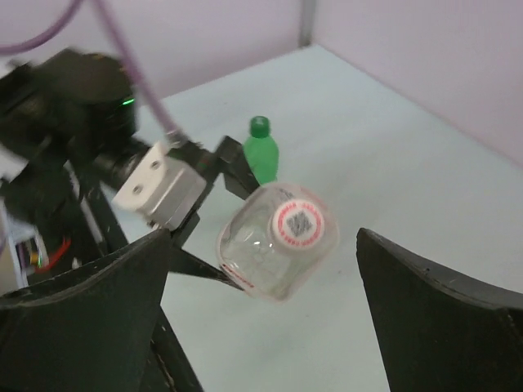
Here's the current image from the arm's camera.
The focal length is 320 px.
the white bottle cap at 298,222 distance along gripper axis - 0.02 m.
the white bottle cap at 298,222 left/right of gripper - Right.
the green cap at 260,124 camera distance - 0.46 m.
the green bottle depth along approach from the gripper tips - 0.28 m.
